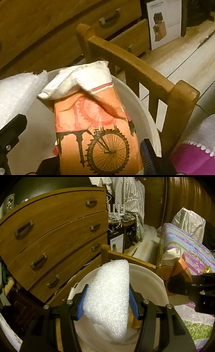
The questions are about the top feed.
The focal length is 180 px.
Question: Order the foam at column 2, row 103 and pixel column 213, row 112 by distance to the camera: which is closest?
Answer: Should be the foam at column 2, row 103.

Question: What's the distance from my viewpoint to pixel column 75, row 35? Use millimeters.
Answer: Approximately 635 mm.

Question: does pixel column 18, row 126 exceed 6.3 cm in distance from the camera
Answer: Yes

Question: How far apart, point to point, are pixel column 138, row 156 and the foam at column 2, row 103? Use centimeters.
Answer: About 13.2 cm.

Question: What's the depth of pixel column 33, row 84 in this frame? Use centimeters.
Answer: About 16.3 cm.

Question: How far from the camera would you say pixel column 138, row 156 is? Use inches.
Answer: Maybe 3.8 in.

